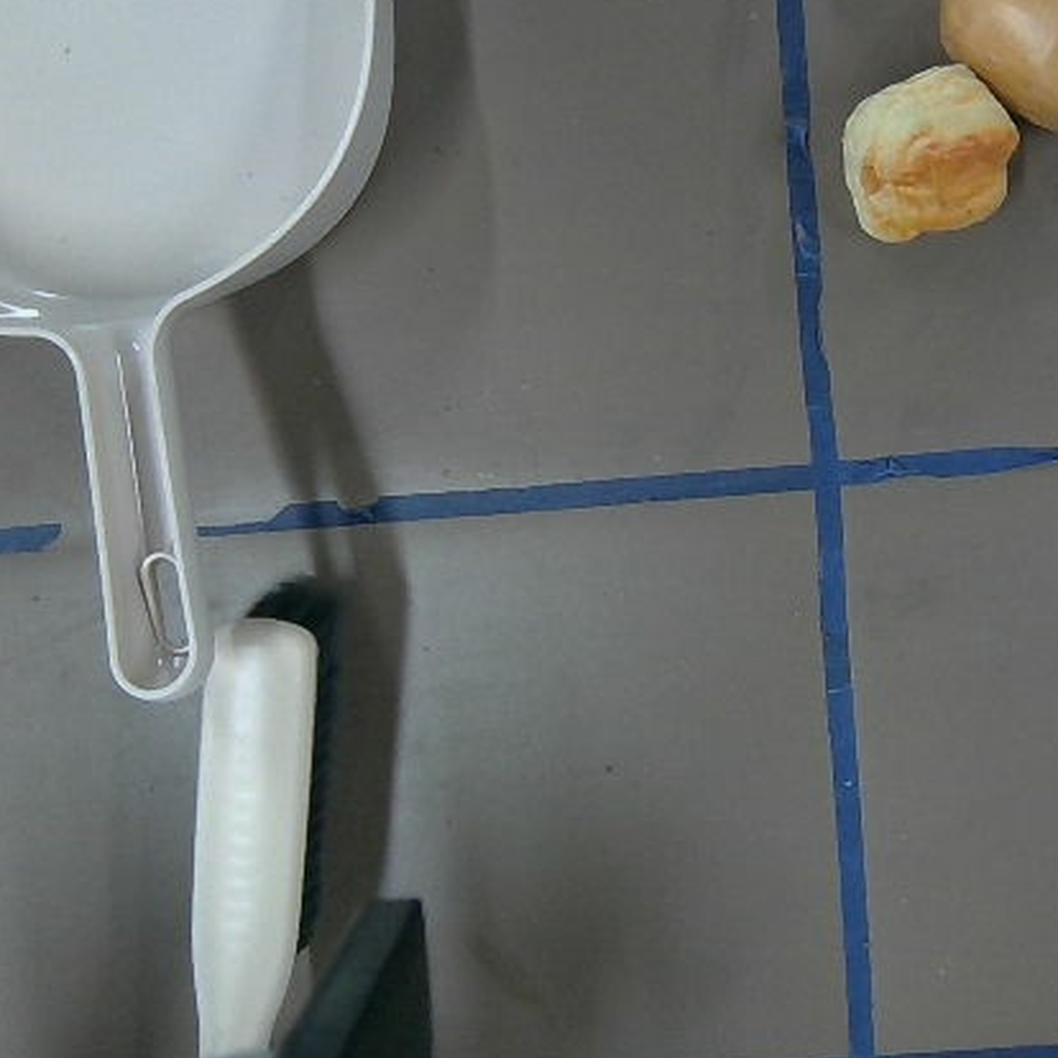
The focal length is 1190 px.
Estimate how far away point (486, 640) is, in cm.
46.8
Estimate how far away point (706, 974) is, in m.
0.47
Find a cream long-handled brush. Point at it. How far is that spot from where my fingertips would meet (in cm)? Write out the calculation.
Where the fingertips would meet: at (777, 921), depth ≈ 16.0 cm
Cream long-handled brush: at (267, 696), depth ≈ 42.7 cm
Ahead = object depth - fingertip depth = 42.7 - 16.0 = 26.7 cm
Right of the fingertips ≈ -16.4 cm
Down from the fingertips ≈ 1.5 cm
Straight-line distance = √(ahead² + right² + down²) = √(26.7² + (-16.4)² + 1.5²) = 31.4 cm
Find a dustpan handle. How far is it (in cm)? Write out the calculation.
Location: (159, 647)
Edges: (96, 518), (185, 505)
Apparent size = √((185 - 96)² + (518 - 505)²) = 90 px
Actual size ≈ 2.8 cm
Distance = focal length · actual size / apparent size = 1190 · 2.8 / 90 = 37.0 cm
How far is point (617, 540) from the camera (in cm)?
46.3
